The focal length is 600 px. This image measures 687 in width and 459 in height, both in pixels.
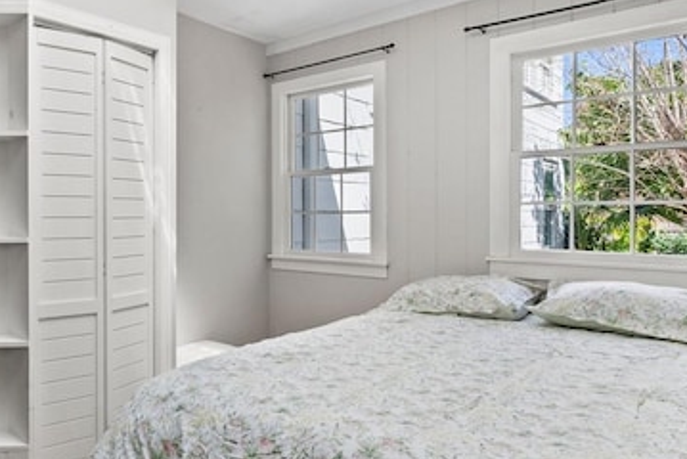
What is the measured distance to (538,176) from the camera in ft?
11.8

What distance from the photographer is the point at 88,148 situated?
247 centimetres

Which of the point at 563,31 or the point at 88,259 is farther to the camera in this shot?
the point at 563,31

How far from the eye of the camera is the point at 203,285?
392 centimetres

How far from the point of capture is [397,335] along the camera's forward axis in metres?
2.69

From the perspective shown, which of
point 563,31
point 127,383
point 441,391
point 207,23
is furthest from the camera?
point 207,23

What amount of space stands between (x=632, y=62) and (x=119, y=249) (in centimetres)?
273

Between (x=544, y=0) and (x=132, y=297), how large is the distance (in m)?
2.67

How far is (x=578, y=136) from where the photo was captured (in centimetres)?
348

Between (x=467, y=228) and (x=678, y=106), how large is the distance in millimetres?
1166

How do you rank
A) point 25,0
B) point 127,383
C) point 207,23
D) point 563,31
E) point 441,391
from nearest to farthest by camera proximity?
point 441,391, point 25,0, point 127,383, point 563,31, point 207,23

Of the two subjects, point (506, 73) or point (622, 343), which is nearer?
point (622, 343)

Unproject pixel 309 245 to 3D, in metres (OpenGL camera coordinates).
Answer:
(-0.28, -0.12, -4.44)

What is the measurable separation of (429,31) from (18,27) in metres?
2.39

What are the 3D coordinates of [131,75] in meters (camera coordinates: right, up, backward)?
(-1.00, 0.73, -2.69)

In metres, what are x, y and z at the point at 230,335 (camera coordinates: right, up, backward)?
(-0.81, -0.75, -4.14)

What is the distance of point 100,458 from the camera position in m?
1.87

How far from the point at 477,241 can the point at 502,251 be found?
149mm

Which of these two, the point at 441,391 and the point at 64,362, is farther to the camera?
the point at 64,362

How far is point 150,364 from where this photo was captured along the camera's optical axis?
2.82 metres

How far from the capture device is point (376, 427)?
154cm

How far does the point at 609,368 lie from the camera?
7.33 feet

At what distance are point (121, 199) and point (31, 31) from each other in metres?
0.80
